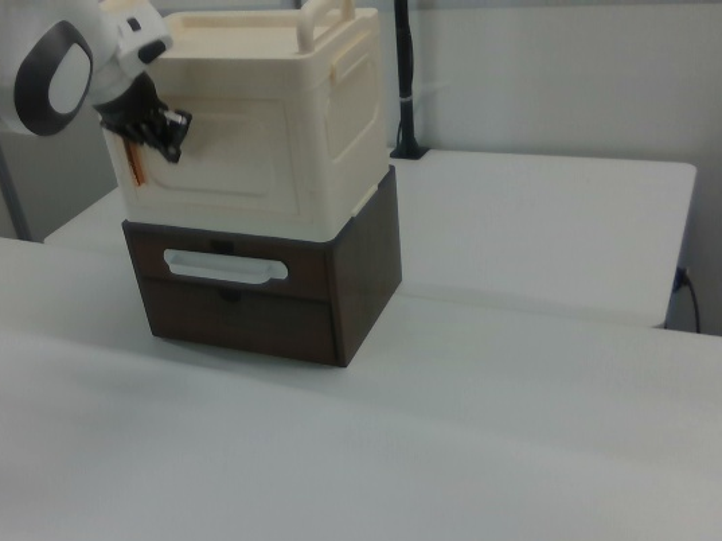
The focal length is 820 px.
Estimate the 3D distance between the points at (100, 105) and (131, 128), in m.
0.076
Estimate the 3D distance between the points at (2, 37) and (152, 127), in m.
0.253
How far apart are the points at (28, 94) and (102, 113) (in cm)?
18.1
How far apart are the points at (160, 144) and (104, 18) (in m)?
0.212
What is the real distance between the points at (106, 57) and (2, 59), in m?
0.126
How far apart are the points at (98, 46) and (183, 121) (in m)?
0.162
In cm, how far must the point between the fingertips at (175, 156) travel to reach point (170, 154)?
2.6
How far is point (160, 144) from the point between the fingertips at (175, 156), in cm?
5.2
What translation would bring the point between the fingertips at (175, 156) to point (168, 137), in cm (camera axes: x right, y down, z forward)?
-0.1, -1.3, -5.4
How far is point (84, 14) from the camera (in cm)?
82.9
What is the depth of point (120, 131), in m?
1.052
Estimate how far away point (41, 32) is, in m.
0.792
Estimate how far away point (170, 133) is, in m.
1.055
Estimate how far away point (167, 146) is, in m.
1.058
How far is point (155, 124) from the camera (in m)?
1.009
